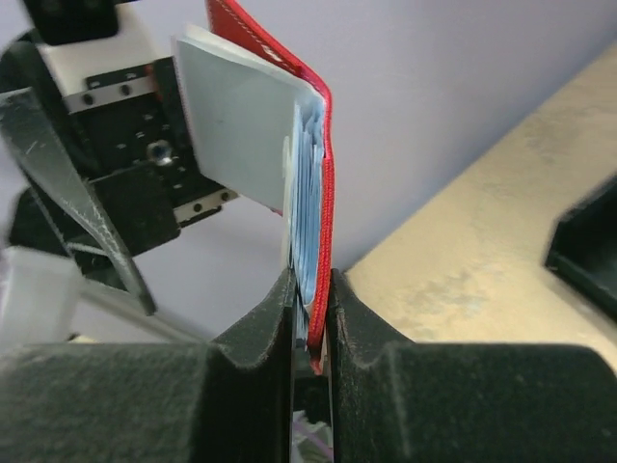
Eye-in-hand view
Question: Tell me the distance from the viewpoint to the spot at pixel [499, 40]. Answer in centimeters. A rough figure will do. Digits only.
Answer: 61

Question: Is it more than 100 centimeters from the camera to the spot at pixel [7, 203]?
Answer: No.

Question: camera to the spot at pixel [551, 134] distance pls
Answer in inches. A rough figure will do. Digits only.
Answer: 23

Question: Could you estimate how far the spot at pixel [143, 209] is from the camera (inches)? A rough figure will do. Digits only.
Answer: 9

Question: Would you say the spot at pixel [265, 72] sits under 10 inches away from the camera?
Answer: Yes.

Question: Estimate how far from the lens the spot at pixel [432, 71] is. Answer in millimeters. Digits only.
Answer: 610

